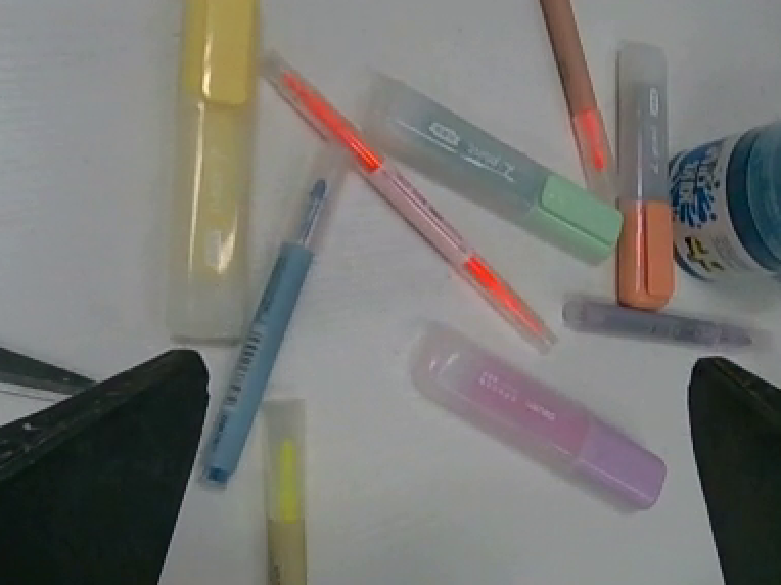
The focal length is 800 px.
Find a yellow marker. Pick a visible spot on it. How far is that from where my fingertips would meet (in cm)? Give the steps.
Where the fingertips would meet: pixel (442, 369), depth ≈ 14.9 cm
Yellow marker: pixel (219, 41), depth ≈ 25.0 cm
Ahead = object depth − fingertip depth = 25.0 − 14.9 = 10.1 cm
Right of the fingertips ≈ -7.4 cm
Down from the fingertips ≈ -9.1 cm
Straight-line distance = √(ahead² + right² + down²) = √(10.1² + (-7.4)² + (-9.1)²) = 15.5 cm
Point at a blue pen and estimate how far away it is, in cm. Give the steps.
Location: (256, 363)
Edges: (211, 483), (336, 144)
Size in the image = √((336 − 211)² + (483 − 144)²) = 361 px
Physical size ≈ 12.1 cm
Depth = focal length × physical size / size in the image = 800 × 12.1 / 361 = 26.8 cm
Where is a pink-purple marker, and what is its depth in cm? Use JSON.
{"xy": [461, 377], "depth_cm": 28.9}
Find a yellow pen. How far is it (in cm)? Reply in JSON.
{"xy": [287, 543], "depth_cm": 25.6}
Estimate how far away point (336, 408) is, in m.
0.27
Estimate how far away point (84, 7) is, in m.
0.24
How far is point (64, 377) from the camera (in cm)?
22.9
